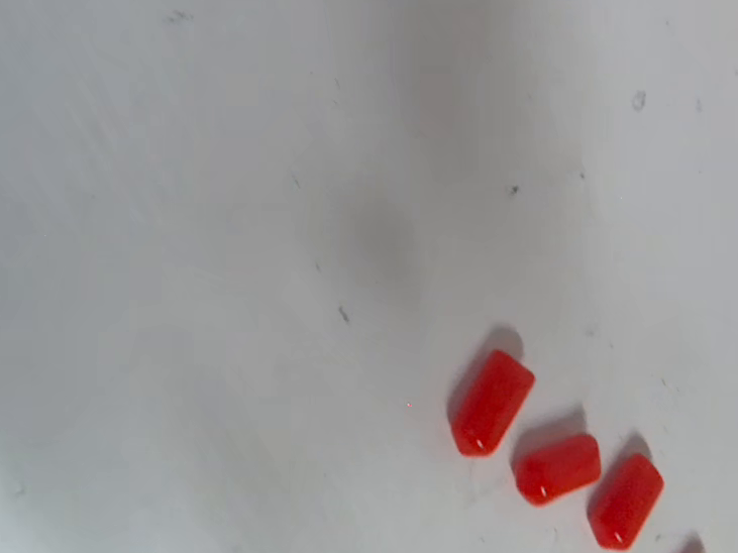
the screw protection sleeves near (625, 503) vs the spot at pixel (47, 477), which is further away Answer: screw protection sleeves near (625, 503)
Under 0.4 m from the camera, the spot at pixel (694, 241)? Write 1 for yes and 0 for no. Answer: 1
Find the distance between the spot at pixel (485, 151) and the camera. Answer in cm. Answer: 16
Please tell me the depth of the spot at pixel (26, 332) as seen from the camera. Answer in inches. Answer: 5
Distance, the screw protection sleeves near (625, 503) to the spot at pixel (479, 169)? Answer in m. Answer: 0.09
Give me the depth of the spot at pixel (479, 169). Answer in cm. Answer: 16
